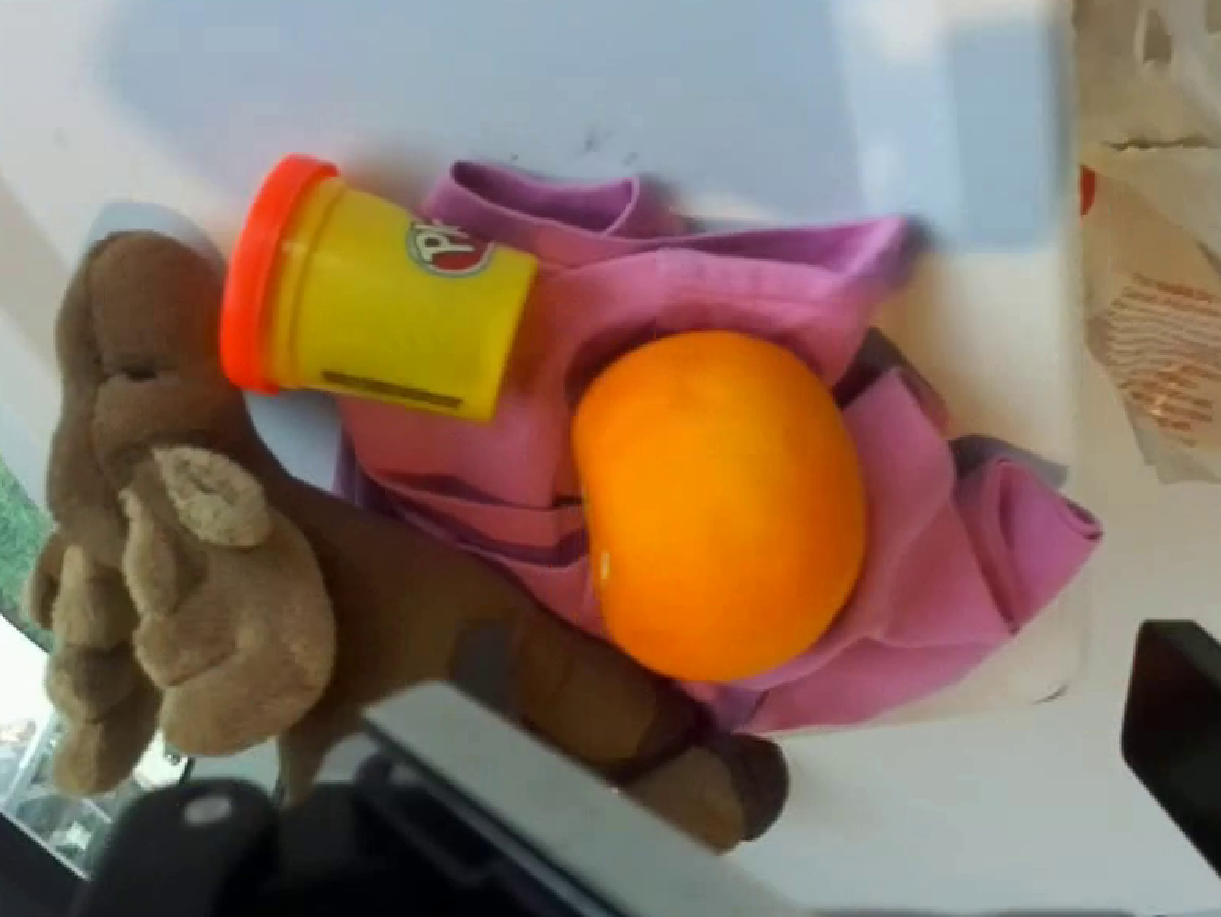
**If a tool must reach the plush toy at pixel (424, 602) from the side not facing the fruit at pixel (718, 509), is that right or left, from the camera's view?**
left

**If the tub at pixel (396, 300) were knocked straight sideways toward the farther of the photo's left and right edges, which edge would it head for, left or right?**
right

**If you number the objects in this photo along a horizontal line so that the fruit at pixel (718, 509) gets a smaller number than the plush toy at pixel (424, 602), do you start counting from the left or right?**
right

